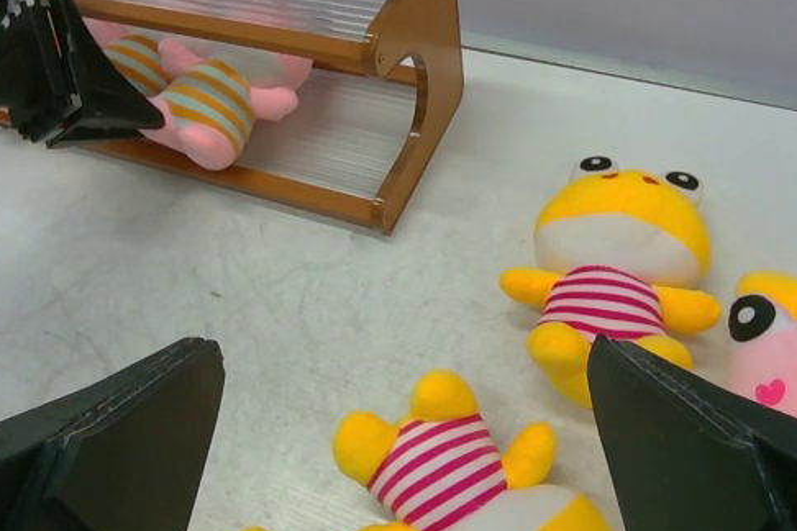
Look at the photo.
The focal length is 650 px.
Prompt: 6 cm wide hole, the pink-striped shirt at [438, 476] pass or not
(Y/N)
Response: N.

